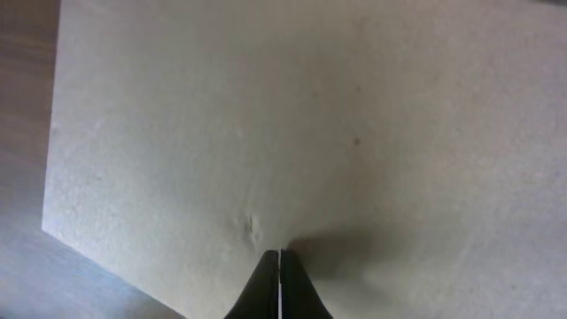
> Tell me how far into the scene the spot at pixel (97, 293) sits, measured from the camera. Round it. Tell me briefly.
I'd say 11 in.
> what depth is the spot at pixel (85, 261) at
Round it. Tell me briefly.
Roughly 11 in.
> Could you figure out which of the spot at pixel (35, 32) and the spot at pixel (306, 259) is farther away? Tell me briefly.
Farther: the spot at pixel (35, 32)
> What's the distance to the spot at pixel (49, 92) from the camera position? Round it. Tell me briefly.
Roughly 11 in.
> Taking depth into account, what's the distance between the spot at pixel (49, 92) and the spot at pixel (85, 261)? Round it. Tell me briefly.
Just about 7 in.
> Estimate how far from the lens the spot at pixel (24, 96) is. Round it. Tell me briefly.
Estimated at 11 in.
